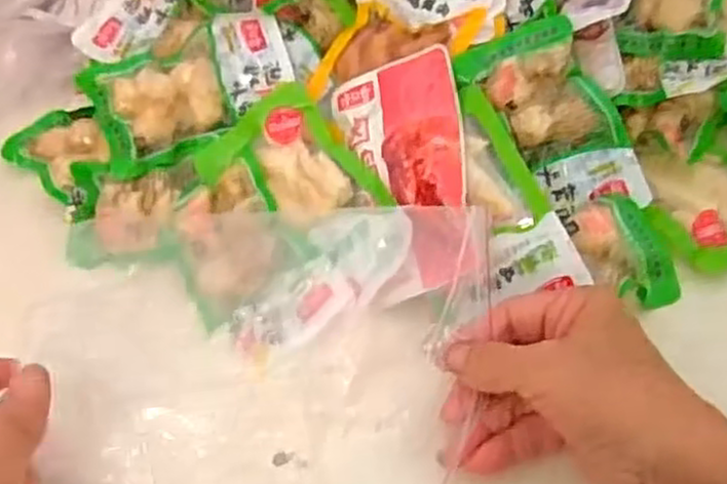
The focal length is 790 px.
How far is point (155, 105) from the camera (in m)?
0.483
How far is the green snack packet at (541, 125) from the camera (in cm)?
46.0
